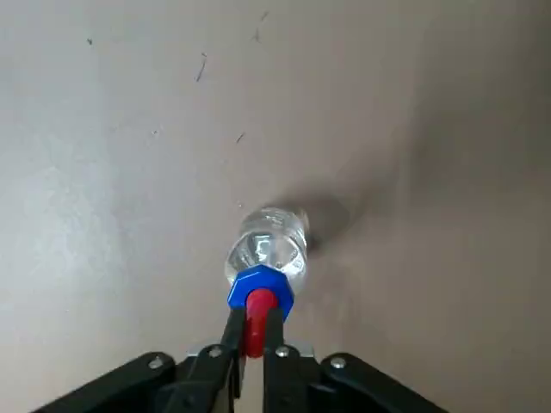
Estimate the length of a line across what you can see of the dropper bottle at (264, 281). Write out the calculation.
Physical span ≈ 4.9 cm
Opposite edges: (229, 281), (304, 282)
Apparent span = √((304 − 229)² + (282 − 281)²) = 75 px
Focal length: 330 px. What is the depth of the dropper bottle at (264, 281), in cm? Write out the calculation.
Depth = focal length × physical span ÷ apparent span = 330 × 4.9 ÷ 75 = 21.6 cm
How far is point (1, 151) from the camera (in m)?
0.272
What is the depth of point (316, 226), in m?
0.280
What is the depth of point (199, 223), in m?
0.282
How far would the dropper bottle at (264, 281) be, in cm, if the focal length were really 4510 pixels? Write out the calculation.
Depth = focal length × physical span ÷ apparent span = 4510 × 4.9 ÷ 75 = 294.7 cm
